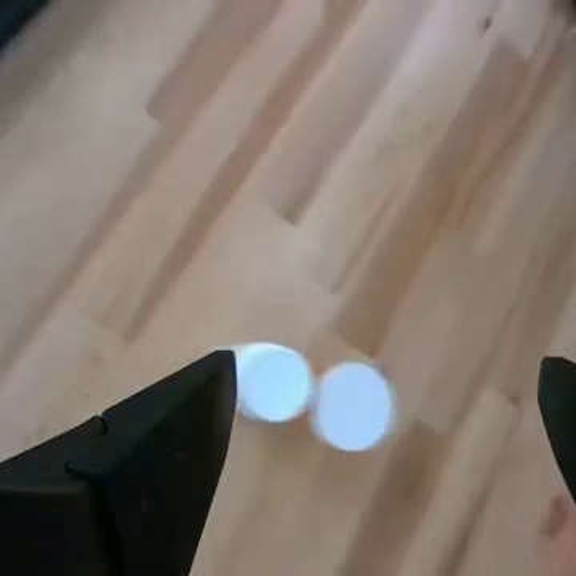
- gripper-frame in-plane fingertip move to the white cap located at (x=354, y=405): Left by 1 cm, down by 9 cm.
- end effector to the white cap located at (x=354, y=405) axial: 13 cm.
